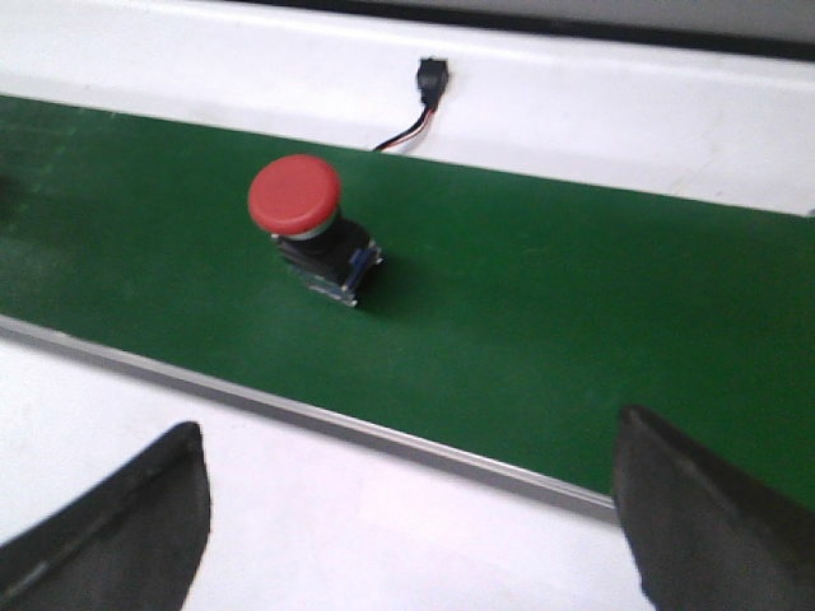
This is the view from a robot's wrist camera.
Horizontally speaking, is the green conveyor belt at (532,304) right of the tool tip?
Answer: Yes
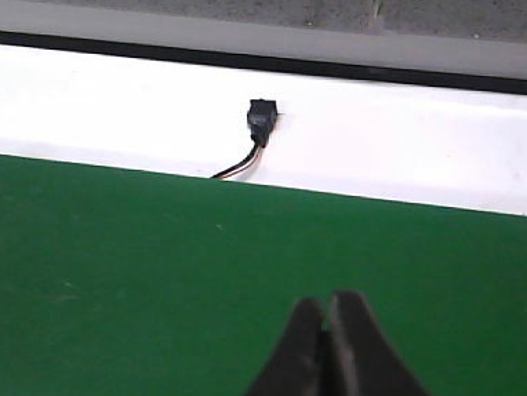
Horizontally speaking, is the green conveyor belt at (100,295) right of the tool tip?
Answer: No
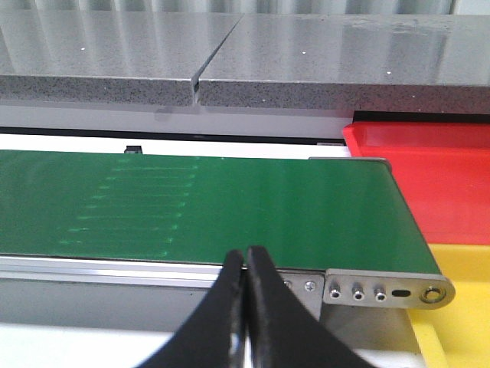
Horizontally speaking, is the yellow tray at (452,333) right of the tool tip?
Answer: Yes
